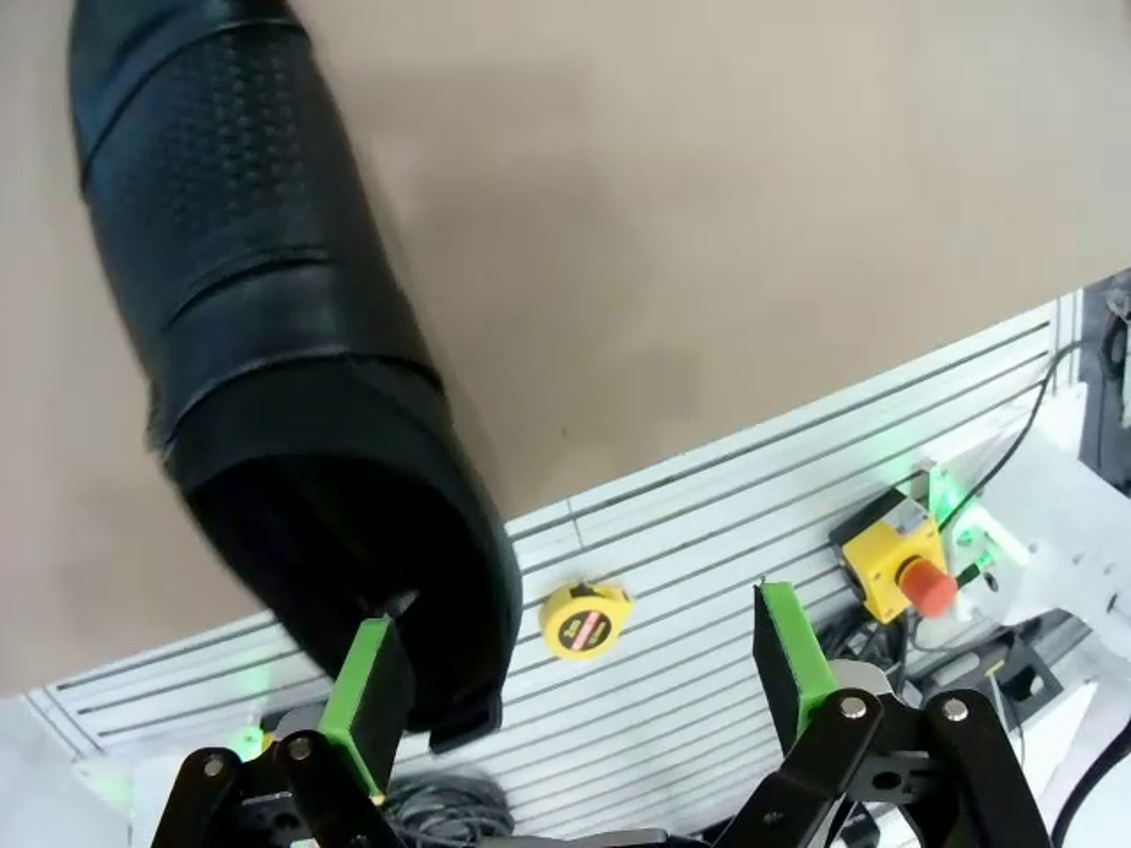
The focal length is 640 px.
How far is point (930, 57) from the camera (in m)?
0.214
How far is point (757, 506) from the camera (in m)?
0.467
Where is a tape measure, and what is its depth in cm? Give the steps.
Location: (584, 617)
Edge pixels: (539, 620), (622, 620)
Apparent size = 622 − 539 = 83 px
True size ≈ 6.0 cm
Distance = focal length × true size / apparent size = 640 × 6.0 / 83 = 46.3 cm
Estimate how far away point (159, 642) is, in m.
0.239
